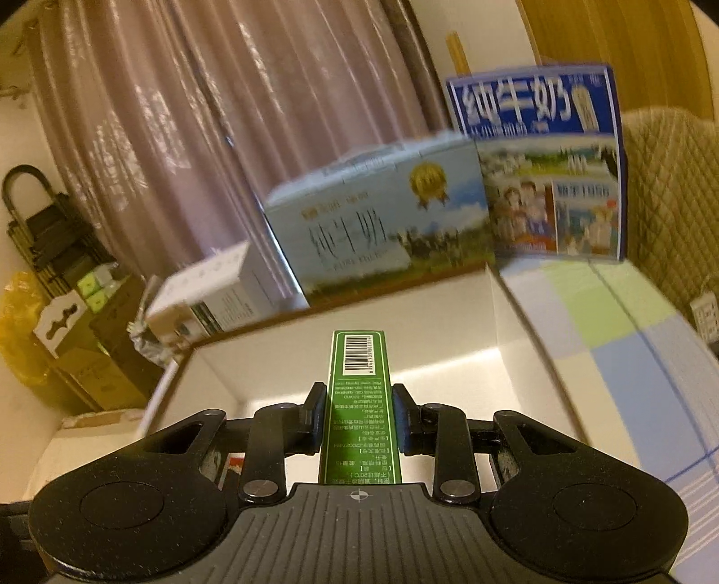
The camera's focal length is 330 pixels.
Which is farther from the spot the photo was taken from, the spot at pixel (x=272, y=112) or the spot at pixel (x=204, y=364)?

the spot at pixel (x=272, y=112)

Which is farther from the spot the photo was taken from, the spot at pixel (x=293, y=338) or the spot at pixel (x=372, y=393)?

the spot at pixel (x=293, y=338)

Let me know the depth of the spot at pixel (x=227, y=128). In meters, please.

1.140 m

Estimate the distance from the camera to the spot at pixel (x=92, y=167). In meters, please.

1.208 m

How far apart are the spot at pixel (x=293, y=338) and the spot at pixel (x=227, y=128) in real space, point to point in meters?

1.192 m

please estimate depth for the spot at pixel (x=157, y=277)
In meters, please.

1.066 m

